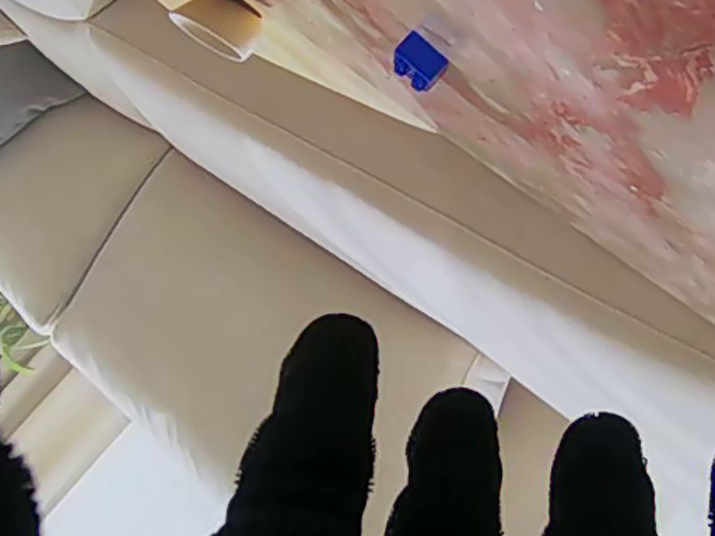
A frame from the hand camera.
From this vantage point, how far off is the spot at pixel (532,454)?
Around 56.3 cm.
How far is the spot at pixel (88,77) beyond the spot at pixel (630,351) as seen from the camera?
The spot at pixel (88,77) is farther by 23.6 cm.
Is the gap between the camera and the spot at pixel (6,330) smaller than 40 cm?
No.
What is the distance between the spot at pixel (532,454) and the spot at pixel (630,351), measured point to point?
Approximately 10.4 cm.
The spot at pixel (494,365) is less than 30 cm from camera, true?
No.
